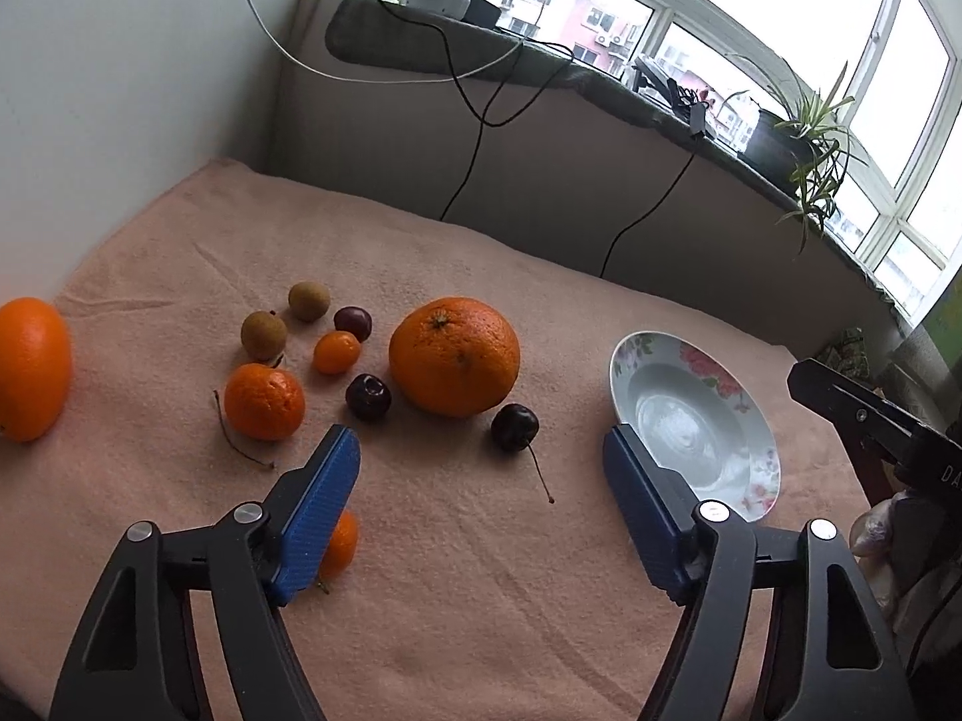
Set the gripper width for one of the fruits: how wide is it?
0.071 metres.

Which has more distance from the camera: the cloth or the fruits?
The fruits.

